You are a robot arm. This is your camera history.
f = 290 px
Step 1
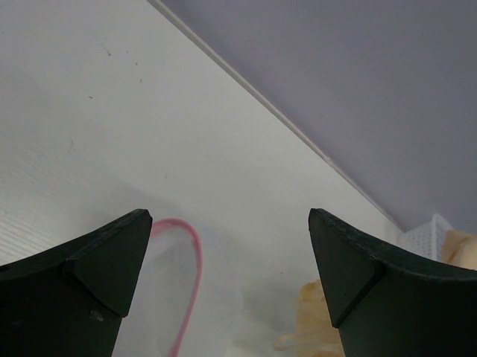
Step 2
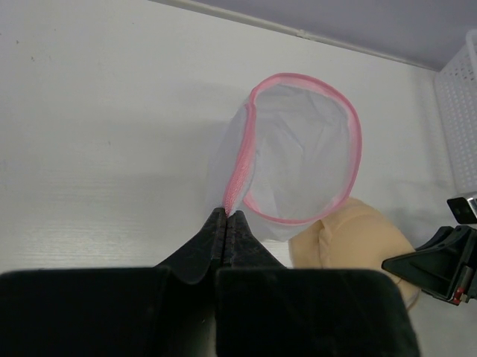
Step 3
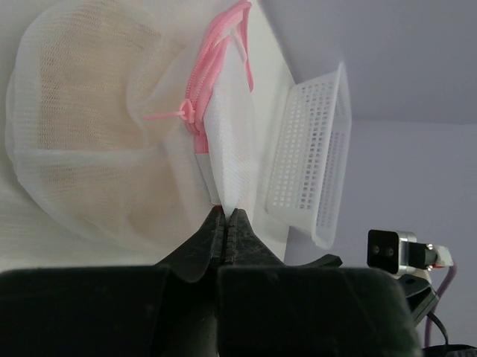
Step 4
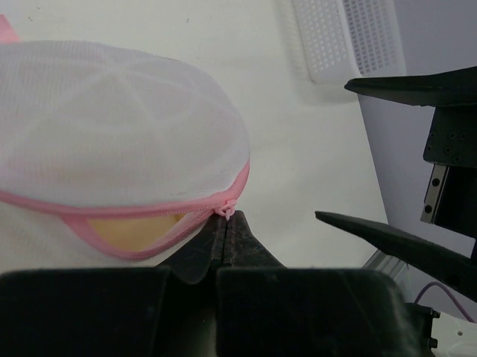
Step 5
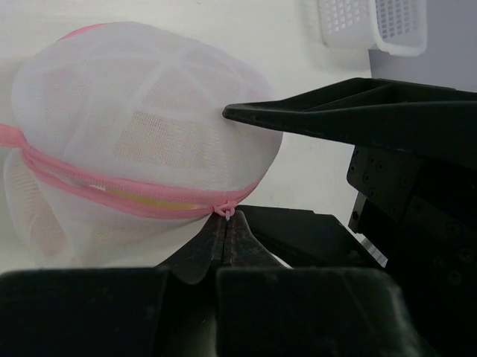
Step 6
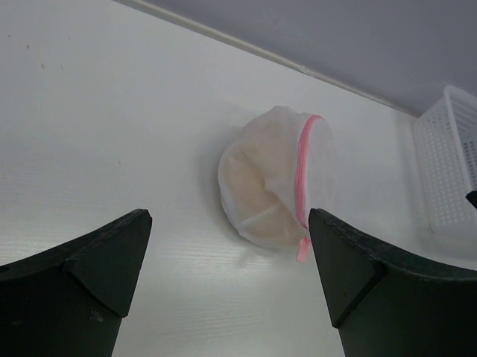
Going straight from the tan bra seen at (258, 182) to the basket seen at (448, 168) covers 18.3 inches.
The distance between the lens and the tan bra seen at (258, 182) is 13.7 inches.
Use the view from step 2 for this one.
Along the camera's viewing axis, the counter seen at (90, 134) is 14.0 inches out.
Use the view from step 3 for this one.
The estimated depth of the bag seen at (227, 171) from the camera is 5.2 inches.
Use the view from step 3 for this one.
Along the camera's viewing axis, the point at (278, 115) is 22.3 inches out.
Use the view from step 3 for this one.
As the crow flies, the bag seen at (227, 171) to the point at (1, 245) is 5.6 inches.
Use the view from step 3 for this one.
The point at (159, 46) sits 10.2 inches from the camera.
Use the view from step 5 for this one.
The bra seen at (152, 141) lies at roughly 6.0 inches from the camera.
